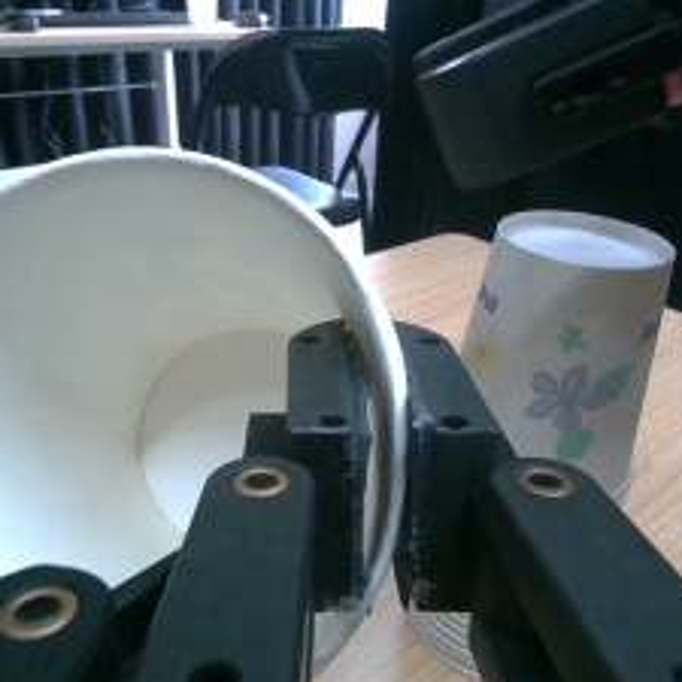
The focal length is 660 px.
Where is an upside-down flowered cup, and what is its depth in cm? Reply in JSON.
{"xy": [571, 344], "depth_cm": 19.2}
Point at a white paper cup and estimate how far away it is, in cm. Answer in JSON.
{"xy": [116, 389], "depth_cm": 16.3}
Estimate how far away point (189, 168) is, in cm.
10.2
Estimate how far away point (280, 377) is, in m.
0.17
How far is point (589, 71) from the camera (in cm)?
11.6
